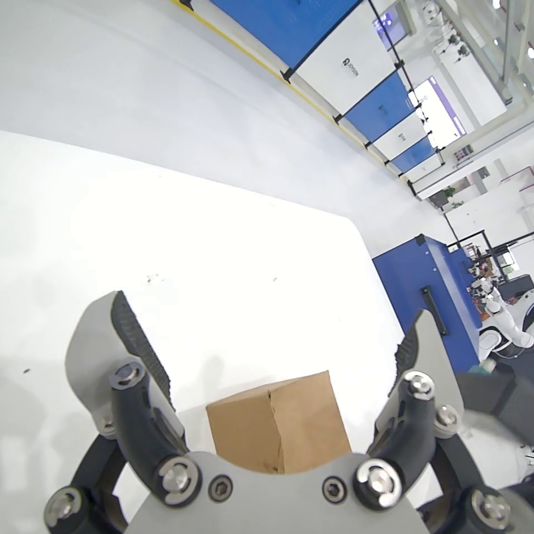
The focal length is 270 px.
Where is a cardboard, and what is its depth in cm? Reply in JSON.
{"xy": [287, 426], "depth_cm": 19.2}
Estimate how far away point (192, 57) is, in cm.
174.8
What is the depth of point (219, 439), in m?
0.223
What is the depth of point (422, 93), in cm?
473.5
